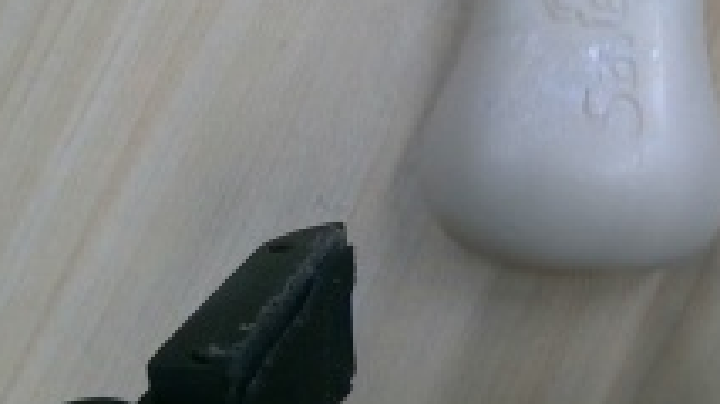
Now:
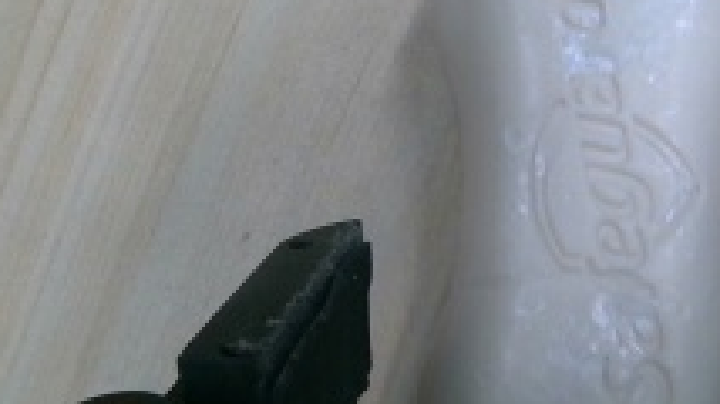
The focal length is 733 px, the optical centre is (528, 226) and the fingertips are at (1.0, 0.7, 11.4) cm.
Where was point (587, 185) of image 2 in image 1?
out of view
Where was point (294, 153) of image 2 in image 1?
out of view
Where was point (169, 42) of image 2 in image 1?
out of view
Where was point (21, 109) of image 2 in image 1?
out of view
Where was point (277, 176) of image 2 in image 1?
out of view
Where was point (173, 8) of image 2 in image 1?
out of view
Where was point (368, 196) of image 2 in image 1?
[394, 15]
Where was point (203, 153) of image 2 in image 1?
out of view
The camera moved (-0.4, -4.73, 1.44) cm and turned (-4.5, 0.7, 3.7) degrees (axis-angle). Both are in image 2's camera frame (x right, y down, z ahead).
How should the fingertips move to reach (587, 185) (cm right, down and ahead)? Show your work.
Match in image 1: out of view, so can't triangulate
Depth by eye ≈ 9.8 cm
Right of the camera = (x − centre x) × depth ÷ focal length = (587 − 528) × 9.8 ÷ 733 = 0.8 cm
Down from the camera = (y − centre y) × depth ÷ focal length = (185 − 226) × 9.8 ÷ 733 = -0.5 cm
Offset = (right, down, depth) − fingertips = (0.8, -0.5, 9.8) − (1.0, 0.7, 11.4) = (-0.2, -1.2, -1.6) cm
Between the fingers? maybe
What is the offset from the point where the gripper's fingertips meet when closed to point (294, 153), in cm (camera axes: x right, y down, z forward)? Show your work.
Match in image 1: out of view, so can't triangulate
Depth by eye ≈ 13.1 cm
Right of the camera = (x − centre x) × depth ÷ focal length = (294 − 528) × 13.1 ÷ 733 = -4.2 cm
Down from the camera = (y − centre y) × depth ÷ focal length = (153 − 226) × 13.1 ÷ 733 = -1.3 cm
Offset = (right, down, depth) − fingertips = (-4.2, -1.3, 13.1) − (1.0, 0.7, 11.4) = (-5.2, -2.0, 1.7) cm
Between the fingers? no
